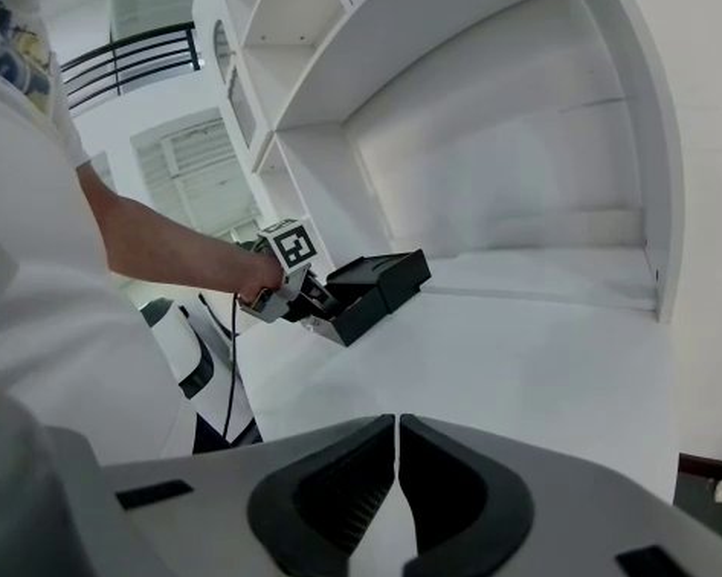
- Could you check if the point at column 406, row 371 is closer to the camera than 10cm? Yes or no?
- No
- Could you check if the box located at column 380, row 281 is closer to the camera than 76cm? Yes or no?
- Yes
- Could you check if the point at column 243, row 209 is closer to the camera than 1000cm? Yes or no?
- Yes
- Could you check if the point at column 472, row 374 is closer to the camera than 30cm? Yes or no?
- Yes
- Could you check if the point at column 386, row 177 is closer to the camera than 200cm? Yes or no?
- Yes
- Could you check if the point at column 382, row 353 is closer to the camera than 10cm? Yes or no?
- No
